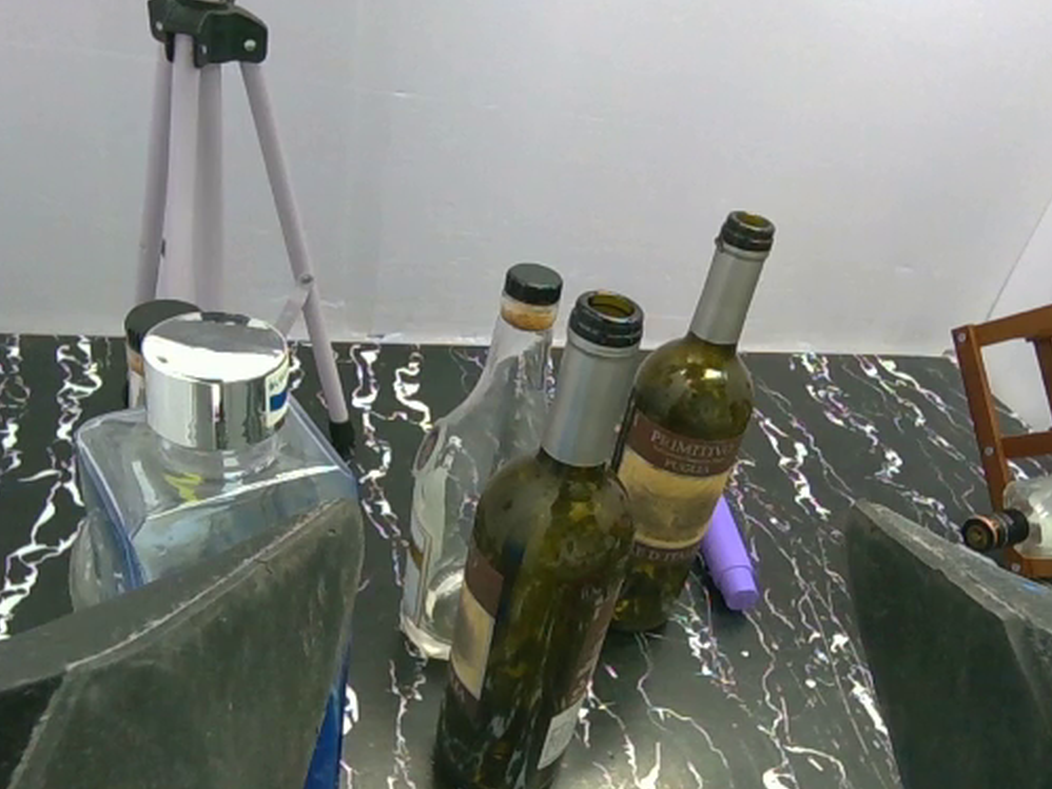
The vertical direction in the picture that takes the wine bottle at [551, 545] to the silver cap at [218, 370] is up.
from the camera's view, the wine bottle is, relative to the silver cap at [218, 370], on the right.
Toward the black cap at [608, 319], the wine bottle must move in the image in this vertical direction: up.
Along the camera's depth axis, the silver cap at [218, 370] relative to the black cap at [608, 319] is closer.
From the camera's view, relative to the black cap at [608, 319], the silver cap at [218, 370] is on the left.
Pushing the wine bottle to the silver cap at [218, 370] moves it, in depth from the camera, closer
